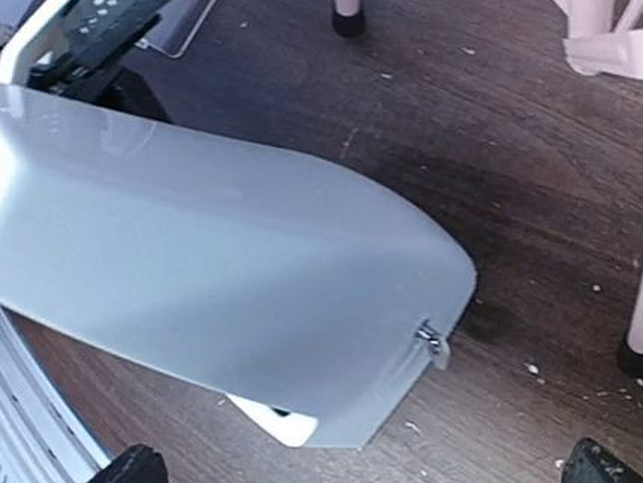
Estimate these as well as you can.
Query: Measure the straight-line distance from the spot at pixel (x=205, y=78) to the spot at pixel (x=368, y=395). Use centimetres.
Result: about 24.1 cm
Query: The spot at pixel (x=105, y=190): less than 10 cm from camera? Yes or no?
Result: yes
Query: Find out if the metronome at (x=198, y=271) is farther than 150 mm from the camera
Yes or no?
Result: no
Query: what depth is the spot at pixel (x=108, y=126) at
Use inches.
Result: about 3.8 in
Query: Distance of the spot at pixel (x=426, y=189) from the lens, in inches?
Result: about 9.7 in
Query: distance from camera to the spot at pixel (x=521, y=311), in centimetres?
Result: about 21.4 cm
